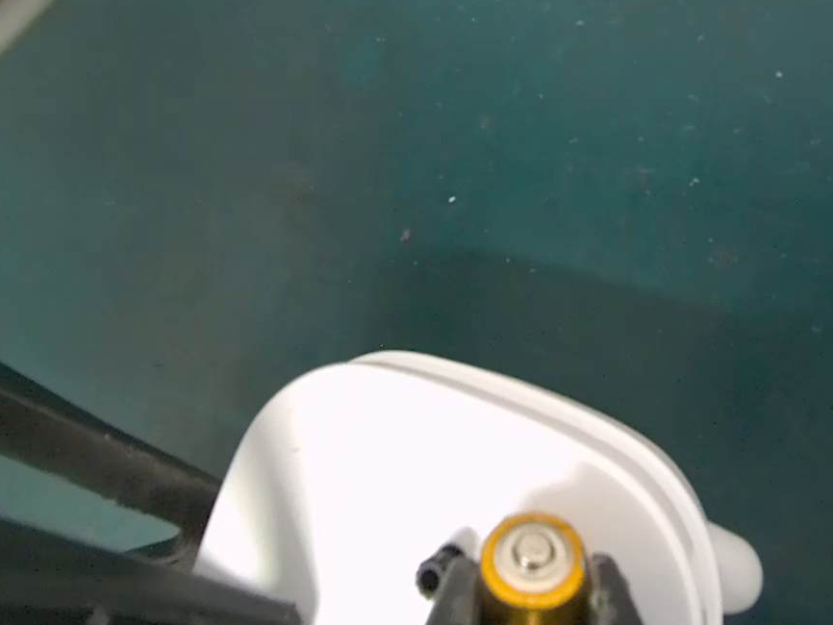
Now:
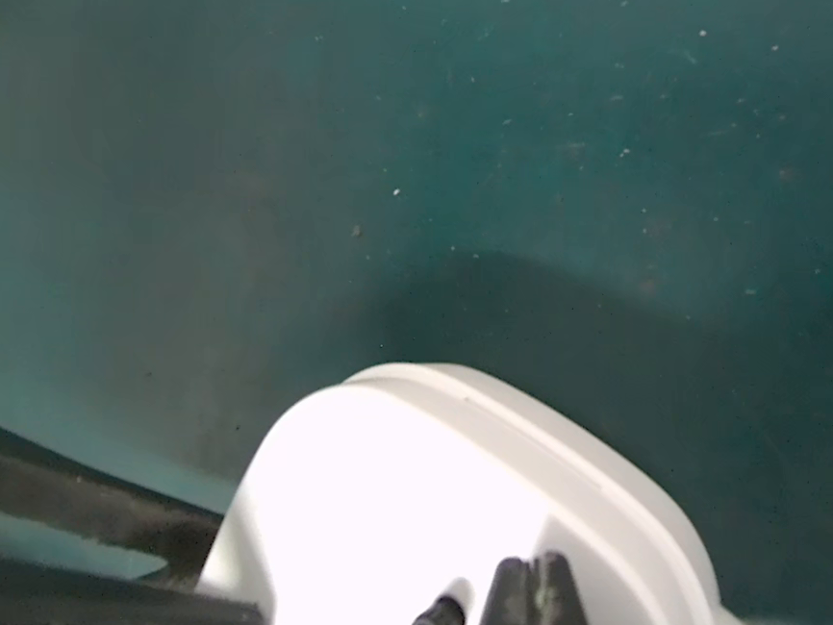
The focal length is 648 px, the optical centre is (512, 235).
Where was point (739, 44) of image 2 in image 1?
[814, 88]
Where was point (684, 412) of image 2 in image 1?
[743, 445]
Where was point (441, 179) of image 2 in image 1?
[500, 190]
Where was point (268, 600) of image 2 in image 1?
[309, 601]
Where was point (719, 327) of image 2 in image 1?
[782, 362]
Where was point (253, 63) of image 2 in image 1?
[307, 58]
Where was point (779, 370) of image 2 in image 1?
out of view
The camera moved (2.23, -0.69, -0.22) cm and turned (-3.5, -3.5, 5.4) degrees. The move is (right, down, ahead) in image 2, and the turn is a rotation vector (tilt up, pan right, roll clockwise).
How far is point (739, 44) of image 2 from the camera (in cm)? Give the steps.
Match in image 1: (814, 88)
Lens distortion: small, but non-square pixels can throw off triangulation
Estimated depth ≈ 13.5 cm
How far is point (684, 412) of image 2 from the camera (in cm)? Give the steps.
Match in image 1: (743, 445)
Lens distortion: small, but non-square pixels can throw off triangulation
Estimated depth ≈ 13.0 cm
